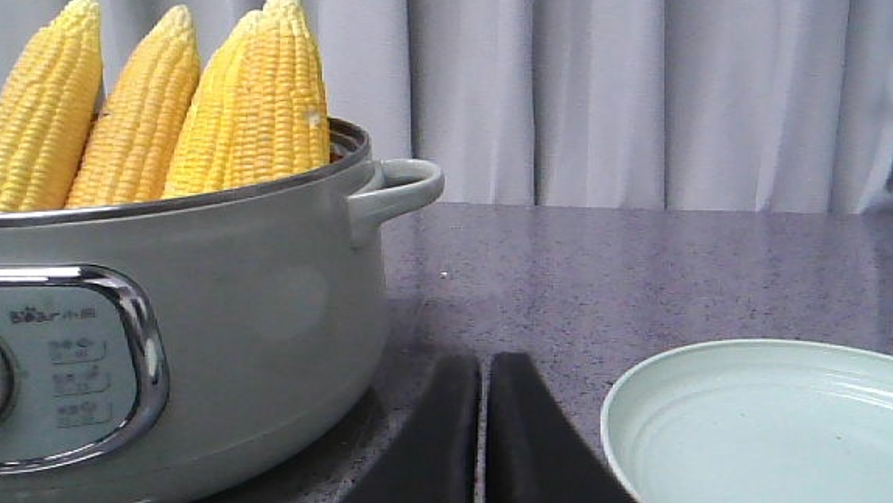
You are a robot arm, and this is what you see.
Prompt: Of the two upright gridlines in a rule-of-thirds overlay, which one, right or left, is more distant from the corn?
Response: right

Prompt: Between saying the corn is on the photo's right and saying it is on the photo's left, which is accurate, the second or the first?
Response: the second

Prompt: Reading the photo left to right like a line of English text, do you come to the light green plate @ [817, 467] after or before the photo's centre?
Response: after

